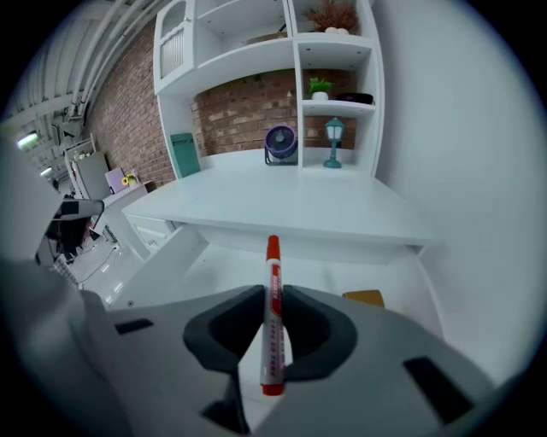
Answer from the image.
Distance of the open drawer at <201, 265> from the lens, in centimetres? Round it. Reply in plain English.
The range from the camera to the open drawer at <201, 265> is 29 centimeters.
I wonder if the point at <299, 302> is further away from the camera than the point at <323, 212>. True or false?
false
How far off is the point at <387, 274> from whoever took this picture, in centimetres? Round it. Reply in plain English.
The point at <387, 274> is at a depth of 23 centimeters.
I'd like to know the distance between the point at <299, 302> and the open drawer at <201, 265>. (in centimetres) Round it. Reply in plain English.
The distance of the point at <299, 302> from the open drawer at <201, 265> is about 30 centimeters.
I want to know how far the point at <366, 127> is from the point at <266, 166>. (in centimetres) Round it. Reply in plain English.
The distance of the point at <366, 127> from the point at <266, 166> is about 47 centimeters.
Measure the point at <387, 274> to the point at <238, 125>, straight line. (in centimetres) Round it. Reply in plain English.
Measured in 3D, the distance from the point at <387, 274> to the point at <238, 125> is 98 centimeters.
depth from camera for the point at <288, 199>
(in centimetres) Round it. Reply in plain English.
The point at <288, 199> sits 28 centimeters from the camera.
